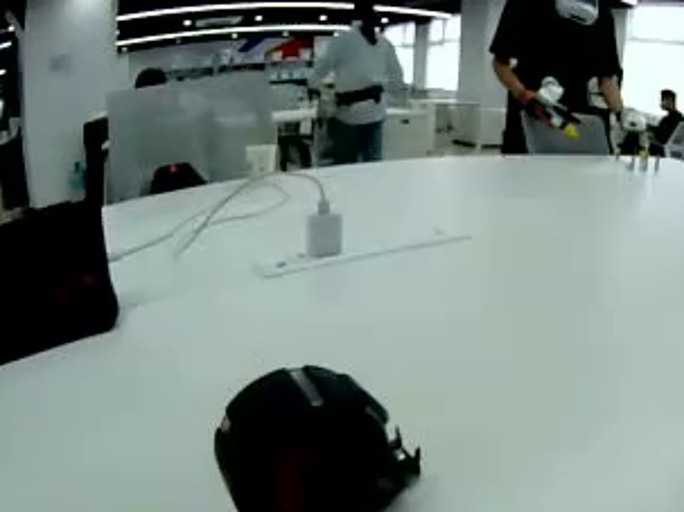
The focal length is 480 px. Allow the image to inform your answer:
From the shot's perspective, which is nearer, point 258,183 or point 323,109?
point 258,183

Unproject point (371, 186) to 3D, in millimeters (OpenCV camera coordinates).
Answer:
(59, -149, 1013)

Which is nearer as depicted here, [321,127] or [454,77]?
[321,127]

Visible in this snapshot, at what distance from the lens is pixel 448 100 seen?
245.29 inches

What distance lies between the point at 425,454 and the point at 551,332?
0.651 ft

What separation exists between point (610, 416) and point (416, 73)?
6.713 m

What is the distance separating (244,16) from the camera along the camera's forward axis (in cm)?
628.2

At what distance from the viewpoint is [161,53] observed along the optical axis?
6224mm

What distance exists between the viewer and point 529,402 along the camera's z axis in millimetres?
315

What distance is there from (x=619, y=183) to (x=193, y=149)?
1.120m

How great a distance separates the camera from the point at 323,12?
20.612ft

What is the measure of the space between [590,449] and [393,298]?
0.879 feet

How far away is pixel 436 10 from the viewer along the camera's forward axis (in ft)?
19.734

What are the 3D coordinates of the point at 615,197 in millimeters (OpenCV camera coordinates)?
(600, -148, 938)

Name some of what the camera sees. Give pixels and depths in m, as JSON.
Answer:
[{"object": "case", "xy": [312, 456], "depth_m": 0.195}]

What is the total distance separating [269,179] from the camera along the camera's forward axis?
3.716 feet

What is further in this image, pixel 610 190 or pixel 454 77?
pixel 454 77

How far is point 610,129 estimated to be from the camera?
1584 millimetres
